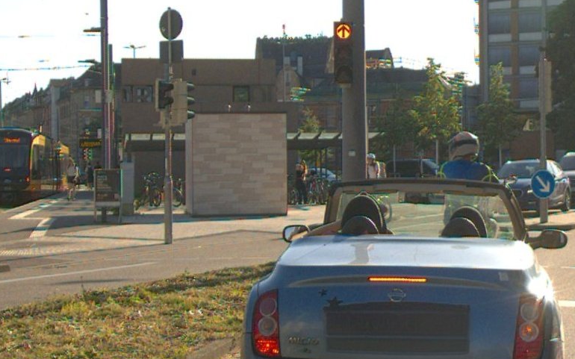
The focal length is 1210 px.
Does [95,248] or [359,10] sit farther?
[95,248]

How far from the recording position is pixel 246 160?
34819mm

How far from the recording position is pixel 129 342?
30.4 feet

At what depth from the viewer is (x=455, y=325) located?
5.72m

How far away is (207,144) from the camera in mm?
34681

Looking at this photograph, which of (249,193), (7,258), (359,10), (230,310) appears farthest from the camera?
(249,193)

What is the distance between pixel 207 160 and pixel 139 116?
28.8 metres

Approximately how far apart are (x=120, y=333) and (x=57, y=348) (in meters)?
0.74

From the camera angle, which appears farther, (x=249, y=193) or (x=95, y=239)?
(x=249, y=193)

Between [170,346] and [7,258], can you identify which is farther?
[7,258]

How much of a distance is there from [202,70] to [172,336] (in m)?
63.2

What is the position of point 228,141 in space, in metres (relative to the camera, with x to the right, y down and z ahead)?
(-1.67, -1.04, 34.74)

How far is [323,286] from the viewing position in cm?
591

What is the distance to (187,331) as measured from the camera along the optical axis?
33.2 feet

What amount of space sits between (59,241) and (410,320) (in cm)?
2044

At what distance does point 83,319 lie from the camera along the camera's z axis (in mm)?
10678

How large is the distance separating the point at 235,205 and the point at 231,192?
379 mm

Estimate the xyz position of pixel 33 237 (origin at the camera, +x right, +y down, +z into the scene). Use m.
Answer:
(-5.44, 1.19, 26.55)

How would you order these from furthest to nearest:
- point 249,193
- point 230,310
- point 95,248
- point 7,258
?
point 249,193 → point 95,248 → point 7,258 → point 230,310

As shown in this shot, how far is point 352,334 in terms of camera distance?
557 centimetres

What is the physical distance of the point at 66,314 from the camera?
10.9 m

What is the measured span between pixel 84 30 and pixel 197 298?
19523mm

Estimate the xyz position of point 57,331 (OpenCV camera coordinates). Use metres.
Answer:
(-1.85, 1.17, 9.94)
